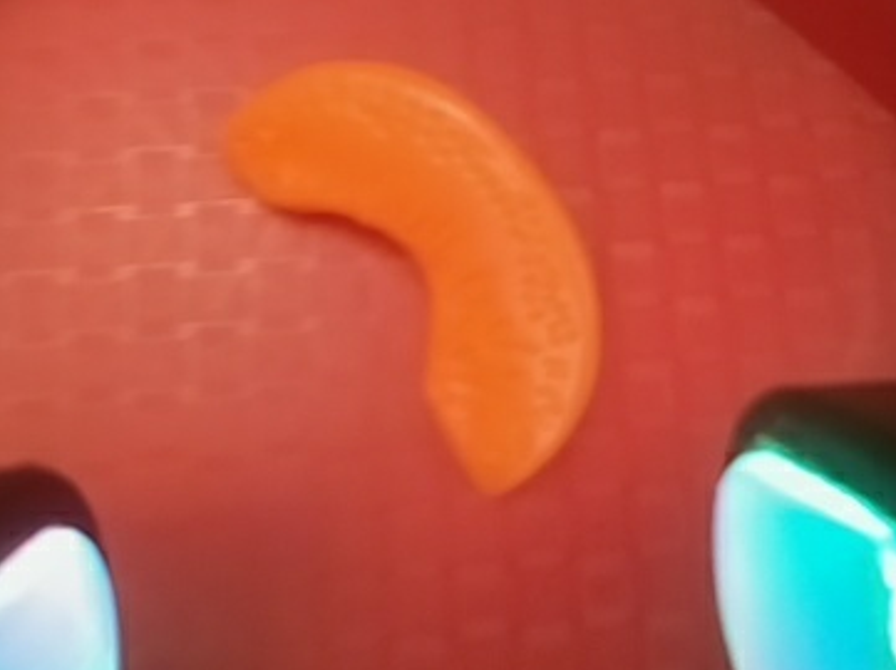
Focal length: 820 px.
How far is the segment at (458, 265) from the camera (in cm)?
10.2
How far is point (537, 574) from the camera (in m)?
0.106
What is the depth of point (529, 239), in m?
0.101
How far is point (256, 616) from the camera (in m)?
0.103
